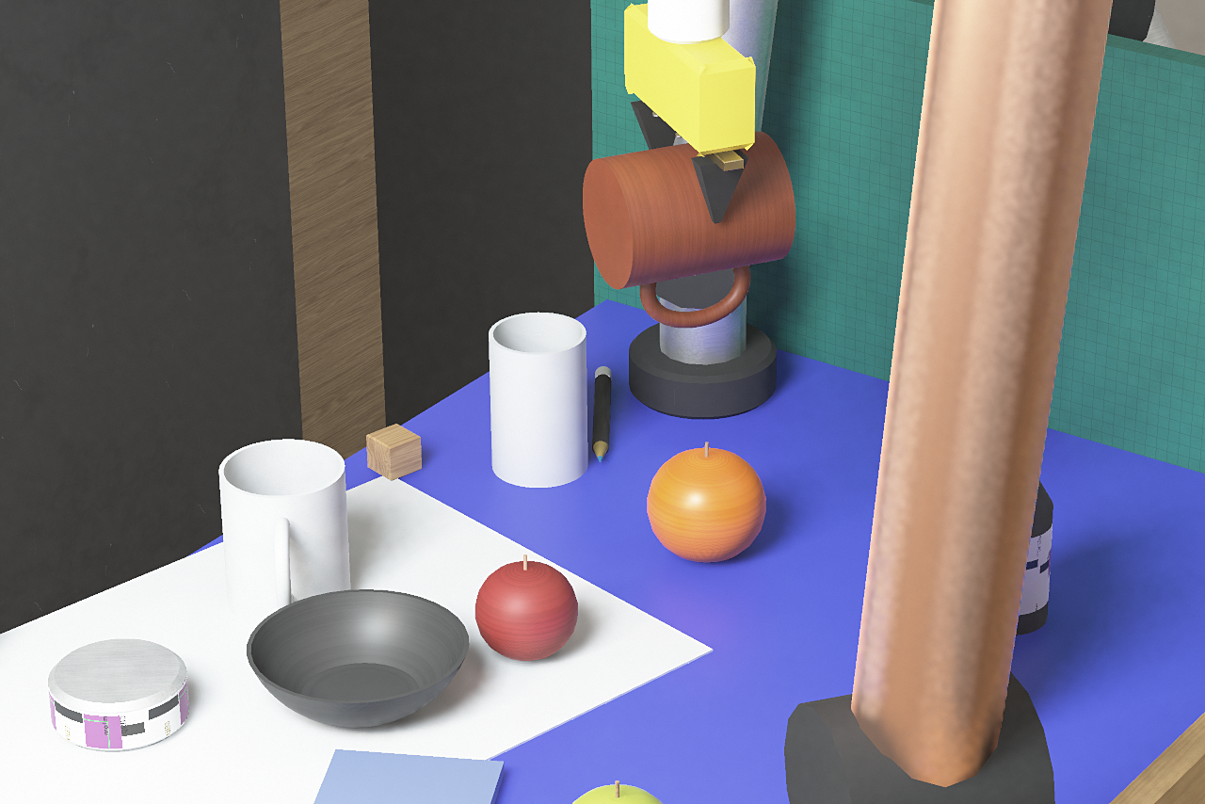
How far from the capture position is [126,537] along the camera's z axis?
9.477 ft

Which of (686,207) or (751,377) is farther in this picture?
(751,377)

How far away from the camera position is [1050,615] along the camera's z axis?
2327 millimetres

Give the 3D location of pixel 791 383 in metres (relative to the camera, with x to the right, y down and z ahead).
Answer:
(0.138, -0.013, 2.631)

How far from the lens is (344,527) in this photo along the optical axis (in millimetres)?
2317

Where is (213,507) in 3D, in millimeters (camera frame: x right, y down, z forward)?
(-323, 88, 2974)

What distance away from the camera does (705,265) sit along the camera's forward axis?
211.0 centimetres

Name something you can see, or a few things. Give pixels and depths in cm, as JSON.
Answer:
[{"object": "block", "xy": [393, 452], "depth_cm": 248.8}, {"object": "bowl", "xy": [358, 655], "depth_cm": 227.2}]

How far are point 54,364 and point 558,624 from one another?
2.183 ft

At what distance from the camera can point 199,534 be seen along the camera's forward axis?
9.735ft

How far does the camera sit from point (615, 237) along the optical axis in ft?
6.89

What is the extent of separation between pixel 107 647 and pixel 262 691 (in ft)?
0.33

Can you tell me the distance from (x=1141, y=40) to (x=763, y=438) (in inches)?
15.17

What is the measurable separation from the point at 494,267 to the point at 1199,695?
1.93m

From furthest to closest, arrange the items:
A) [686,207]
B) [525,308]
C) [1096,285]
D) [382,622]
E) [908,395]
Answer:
[525,308] → [1096,285] → [382,622] → [686,207] → [908,395]

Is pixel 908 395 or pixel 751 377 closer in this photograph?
pixel 908 395

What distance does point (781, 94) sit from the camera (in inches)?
101.96

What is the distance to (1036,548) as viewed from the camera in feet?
7.48
